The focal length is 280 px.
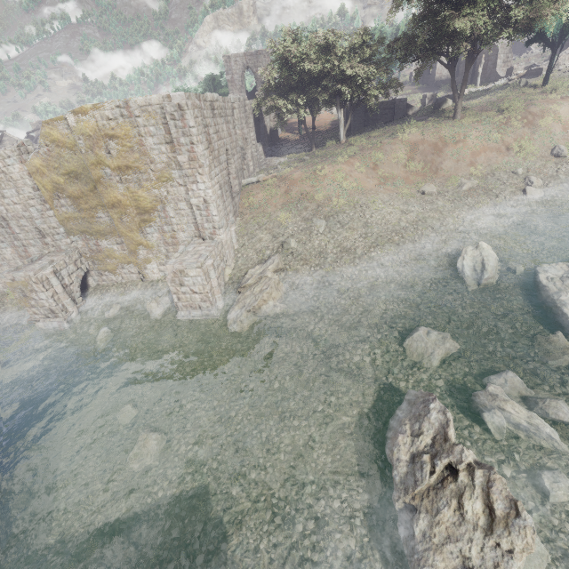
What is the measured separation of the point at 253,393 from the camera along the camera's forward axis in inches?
441

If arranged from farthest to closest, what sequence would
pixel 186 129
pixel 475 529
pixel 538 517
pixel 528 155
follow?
pixel 528 155 > pixel 186 129 > pixel 538 517 > pixel 475 529

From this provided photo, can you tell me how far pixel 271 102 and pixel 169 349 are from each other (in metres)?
24.0

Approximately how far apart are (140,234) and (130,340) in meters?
6.16

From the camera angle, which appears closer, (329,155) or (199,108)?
(199,108)

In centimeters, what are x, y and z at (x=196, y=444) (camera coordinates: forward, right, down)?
(1004, -312, 563)

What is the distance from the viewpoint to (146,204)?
15.9 m

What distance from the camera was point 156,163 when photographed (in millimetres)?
14750

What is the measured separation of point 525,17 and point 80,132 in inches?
1106

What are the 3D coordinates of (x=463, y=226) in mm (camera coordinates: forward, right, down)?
(17375, 10941, -3556)

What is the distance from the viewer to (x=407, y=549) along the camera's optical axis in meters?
6.24

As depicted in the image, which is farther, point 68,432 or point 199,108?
point 199,108

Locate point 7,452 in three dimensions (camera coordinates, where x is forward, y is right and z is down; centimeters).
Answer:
(1152, -1121, 678)

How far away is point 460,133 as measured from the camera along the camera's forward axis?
2248cm

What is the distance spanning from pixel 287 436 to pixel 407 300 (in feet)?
26.6

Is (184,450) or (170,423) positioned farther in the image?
(170,423)

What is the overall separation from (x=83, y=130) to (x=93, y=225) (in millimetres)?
5134

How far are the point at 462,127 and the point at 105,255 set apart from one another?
27.7m

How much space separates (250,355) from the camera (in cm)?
1273

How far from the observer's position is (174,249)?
17.3m

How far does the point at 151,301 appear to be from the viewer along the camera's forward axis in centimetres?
1598

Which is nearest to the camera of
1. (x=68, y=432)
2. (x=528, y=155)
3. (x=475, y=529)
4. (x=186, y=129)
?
(x=475, y=529)

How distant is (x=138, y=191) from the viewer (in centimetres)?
1554
